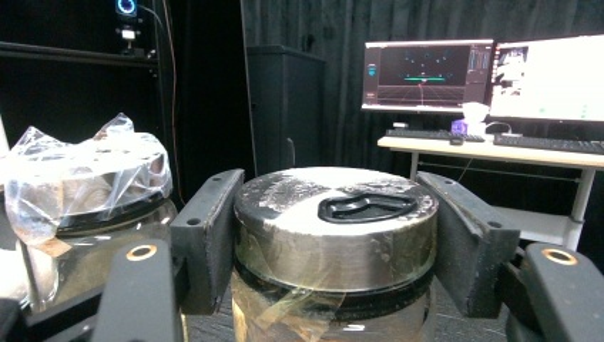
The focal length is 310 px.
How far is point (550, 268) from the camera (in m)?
0.060
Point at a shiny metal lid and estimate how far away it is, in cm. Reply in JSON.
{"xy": [336, 235], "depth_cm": 6.6}
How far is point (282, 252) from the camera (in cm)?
6.9
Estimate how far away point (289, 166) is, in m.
1.614
